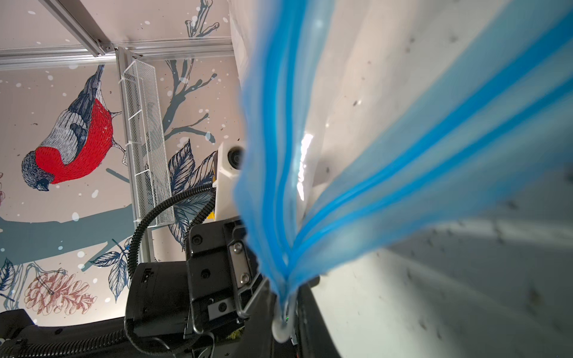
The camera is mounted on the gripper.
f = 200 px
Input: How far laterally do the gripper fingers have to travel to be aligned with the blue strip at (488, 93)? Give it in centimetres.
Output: 4.5 cm to the right
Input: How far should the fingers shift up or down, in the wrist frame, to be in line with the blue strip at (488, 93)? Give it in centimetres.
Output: 8.3 cm up
